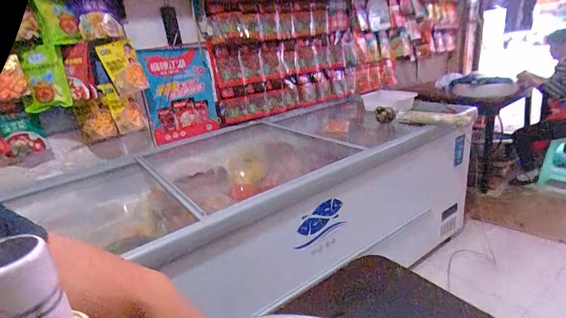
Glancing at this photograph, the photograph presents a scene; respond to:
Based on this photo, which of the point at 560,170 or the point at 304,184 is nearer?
the point at 304,184

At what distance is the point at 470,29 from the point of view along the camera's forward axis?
2306 millimetres

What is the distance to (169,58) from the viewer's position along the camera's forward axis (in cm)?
177.5

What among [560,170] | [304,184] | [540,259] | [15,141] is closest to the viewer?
[304,184]

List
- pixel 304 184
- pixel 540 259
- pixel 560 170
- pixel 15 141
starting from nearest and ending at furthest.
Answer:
pixel 304 184 < pixel 15 141 < pixel 540 259 < pixel 560 170

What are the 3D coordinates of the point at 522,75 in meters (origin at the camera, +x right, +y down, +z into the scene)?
(1.543, -0.539, 2.135)

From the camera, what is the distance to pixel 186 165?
1.83 meters

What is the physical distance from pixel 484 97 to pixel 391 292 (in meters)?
1.91

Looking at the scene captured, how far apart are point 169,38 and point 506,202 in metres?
2.34

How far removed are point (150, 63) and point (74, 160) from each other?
61.2cm

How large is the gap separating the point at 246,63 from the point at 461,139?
122.0 centimetres

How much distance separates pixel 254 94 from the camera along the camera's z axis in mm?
2076

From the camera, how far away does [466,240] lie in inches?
72.98

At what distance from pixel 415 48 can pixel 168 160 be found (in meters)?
1.75

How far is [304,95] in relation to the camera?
243.0 cm

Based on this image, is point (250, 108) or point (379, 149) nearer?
point (379, 149)

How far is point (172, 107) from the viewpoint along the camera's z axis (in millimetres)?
1860

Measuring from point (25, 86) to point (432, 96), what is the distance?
2273mm

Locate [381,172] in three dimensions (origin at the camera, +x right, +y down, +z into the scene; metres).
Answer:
(0.441, 0.059, 1.481)

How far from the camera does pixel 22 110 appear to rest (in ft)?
4.52

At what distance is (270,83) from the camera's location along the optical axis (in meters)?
2.40

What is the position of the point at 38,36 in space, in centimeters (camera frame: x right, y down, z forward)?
(-98.9, -49.5, 134.2)
